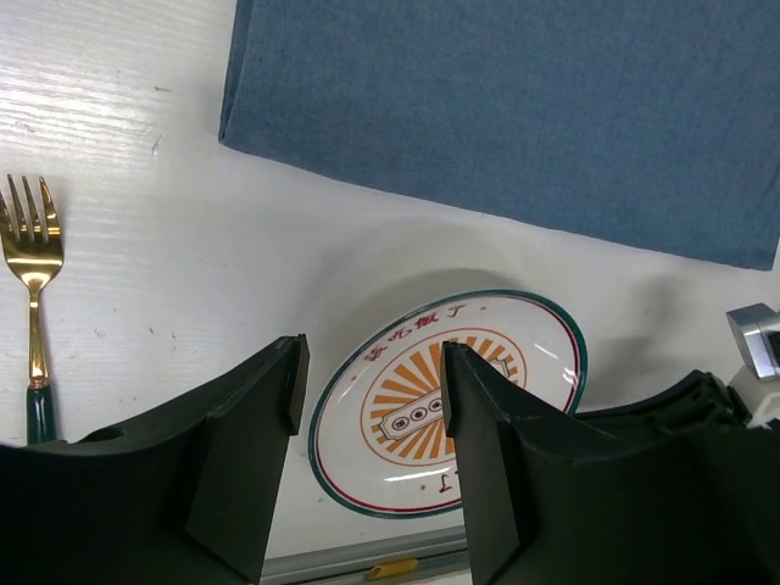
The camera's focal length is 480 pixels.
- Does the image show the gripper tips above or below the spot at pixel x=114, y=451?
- In the image, the gripper tips are above the spot at pixel x=114, y=451.
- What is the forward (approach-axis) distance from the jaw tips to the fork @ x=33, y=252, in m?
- Close to 0.076m.
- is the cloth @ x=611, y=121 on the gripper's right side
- Yes.
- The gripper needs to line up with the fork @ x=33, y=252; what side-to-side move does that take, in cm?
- Approximately 16.5cm to the left.
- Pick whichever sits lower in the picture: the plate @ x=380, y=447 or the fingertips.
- The plate @ x=380, y=447 is lower in the picture.
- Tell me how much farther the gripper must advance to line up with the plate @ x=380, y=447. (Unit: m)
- Roughly 0.053m.
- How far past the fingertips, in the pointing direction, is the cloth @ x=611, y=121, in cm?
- Around 22.3cm to go.
